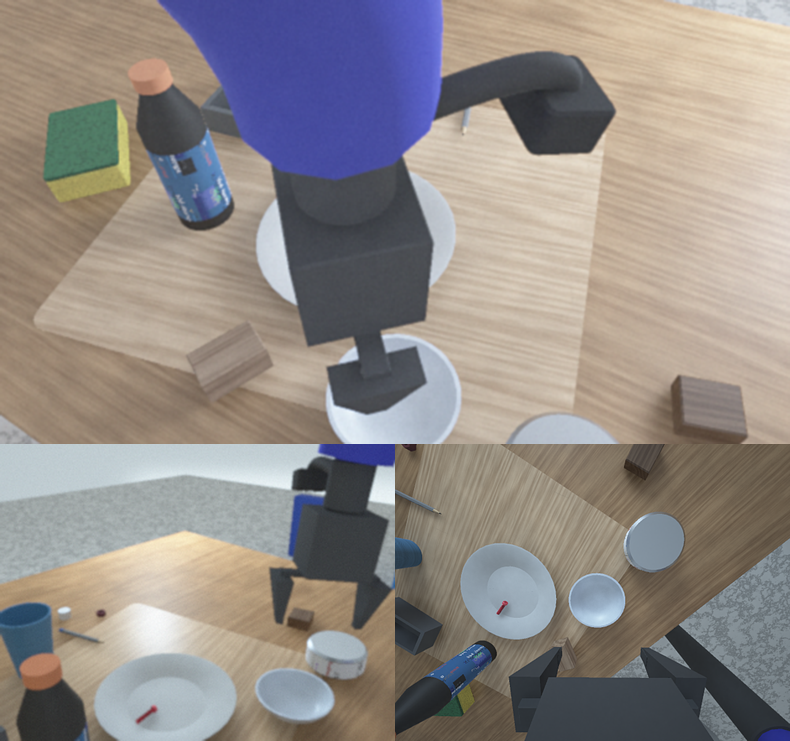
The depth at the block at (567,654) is 270 mm.
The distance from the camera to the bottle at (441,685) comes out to 213 mm.
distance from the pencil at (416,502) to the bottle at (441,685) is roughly 305 mm
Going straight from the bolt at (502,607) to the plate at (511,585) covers 47 mm.
